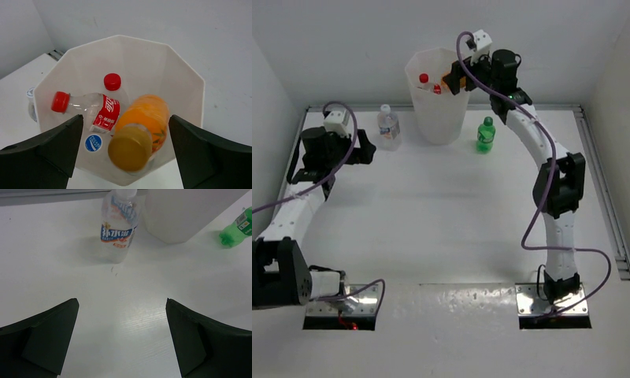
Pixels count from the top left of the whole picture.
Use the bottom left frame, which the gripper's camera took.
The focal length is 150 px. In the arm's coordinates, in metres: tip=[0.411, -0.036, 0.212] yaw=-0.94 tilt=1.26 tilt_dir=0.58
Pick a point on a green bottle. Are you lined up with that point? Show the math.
Green bottle: at (236, 226)
Where the gripper would land if lowered vertically: (110, 326)
Error right in the image ~ 0.314 m
Error up in the image ~ 0.249 m
Image right, in the arm's axes = (cos(yaw), sin(yaw)) = (cos(-0.94), sin(-0.94)) = (0.590, -0.808)
Image up, in the arm's axes = (-sin(yaw), cos(yaw)) = (0.808, 0.590)
Move = error right * image right + error up * image up = 0.314 * (0.590, -0.808) + 0.249 * (0.808, 0.590) = (0.386, -0.107) m
Target = tip + move = (0.411, -0.036) + (0.386, -0.107) = (0.797, -0.143) m
Distance to move = sqrt(0.386**2 + (-0.107)**2) = 0.401 m
Lined up (within 0.02 m)? 0.401 >= 0.02, so no
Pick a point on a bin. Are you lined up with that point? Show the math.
Bin: at (185, 212)
Where the gripper would land if lowered vertically: (110, 326)
Error right in the image ~ 0.134 m
Error up in the image ~ 0.206 m
Image right, in the arm's axes = (cos(yaw), sin(yaw)) = (cos(-0.94), sin(-0.94)) = (0.590, -0.808)
Image up, in the arm's axes = (-sin(yaw), cos(yaw)) = (0.808, 0.590)
Move = error right * image right + error up * image up = 0.134 * (0.590, -0.808) + 0.206 * (0.808, 0.590) = (0.246, 0.013) m
Target = tip + move = (0.411, -0.036) + (0.246, 0.013) = (0.657, -0.023) m
Distance to move = sqrt(0.246**2 + 0.013**2) = 0.246 m
Lined up (within 0.02 m)? 0.246 >= 0.02, so no
